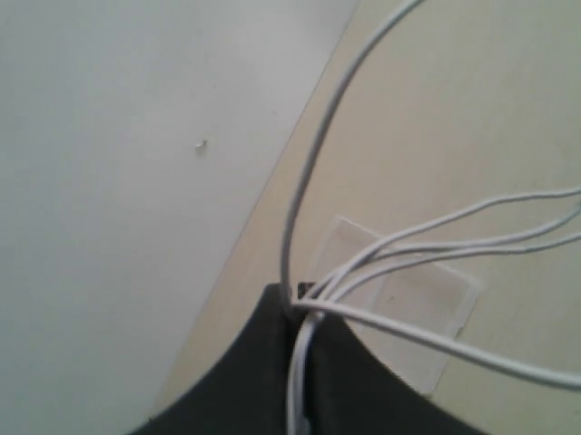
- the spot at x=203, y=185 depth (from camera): 59cm.
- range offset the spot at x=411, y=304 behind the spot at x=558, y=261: 7cm.
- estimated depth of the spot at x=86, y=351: 56cm.
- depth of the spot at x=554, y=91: 42cm.
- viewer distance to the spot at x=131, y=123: 51cm.
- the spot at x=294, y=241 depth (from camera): 59cm.
